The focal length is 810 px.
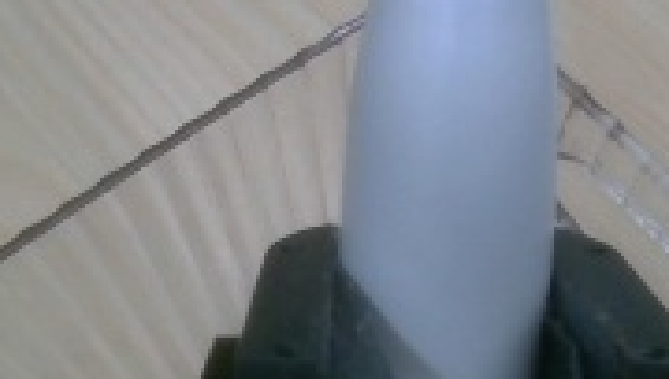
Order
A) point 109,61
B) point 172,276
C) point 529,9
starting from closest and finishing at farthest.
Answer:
point 529,9 < point 172,276 < point 109,61

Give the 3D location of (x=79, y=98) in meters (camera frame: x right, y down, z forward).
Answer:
(-0.078, -0.028, 0.253)

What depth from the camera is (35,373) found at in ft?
0.674

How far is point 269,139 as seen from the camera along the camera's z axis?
242 mm

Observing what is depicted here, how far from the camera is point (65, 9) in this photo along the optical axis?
0.893 ft

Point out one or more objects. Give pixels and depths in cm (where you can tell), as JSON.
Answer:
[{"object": "clear box", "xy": [131, 191]}, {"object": "white toothbrush", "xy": [447, 221], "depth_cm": 8.2}]

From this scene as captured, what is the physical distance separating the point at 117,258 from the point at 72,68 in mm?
71

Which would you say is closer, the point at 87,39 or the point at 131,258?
the point at 131,258

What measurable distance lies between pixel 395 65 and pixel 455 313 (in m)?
0.026

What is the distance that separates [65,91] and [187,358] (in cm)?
9.9

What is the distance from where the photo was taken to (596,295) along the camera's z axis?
0.271ft

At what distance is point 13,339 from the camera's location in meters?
0.211

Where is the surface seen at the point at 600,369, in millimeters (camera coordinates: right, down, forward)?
(25, 17, 75)

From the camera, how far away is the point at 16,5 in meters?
0.274

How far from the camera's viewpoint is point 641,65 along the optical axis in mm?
253

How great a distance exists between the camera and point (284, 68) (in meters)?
0.255

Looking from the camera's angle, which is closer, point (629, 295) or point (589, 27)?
point (629, 295)

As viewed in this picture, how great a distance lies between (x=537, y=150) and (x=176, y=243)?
156 mm
